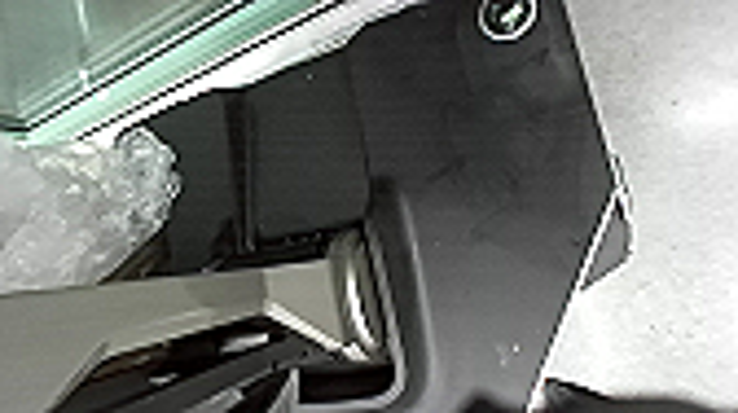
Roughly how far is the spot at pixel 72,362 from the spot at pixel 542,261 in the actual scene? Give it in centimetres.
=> 35.4 centimetres
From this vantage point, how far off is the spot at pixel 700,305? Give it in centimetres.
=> 55.8 centimetres
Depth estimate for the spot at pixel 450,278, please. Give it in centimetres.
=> 39.4 centimetres
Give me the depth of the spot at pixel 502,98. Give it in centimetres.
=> 39.0 centimetres
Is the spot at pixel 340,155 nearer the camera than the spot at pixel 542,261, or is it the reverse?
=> The spot at pixel 542,261
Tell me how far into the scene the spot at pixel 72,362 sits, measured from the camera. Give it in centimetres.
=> 17.4 centimetres
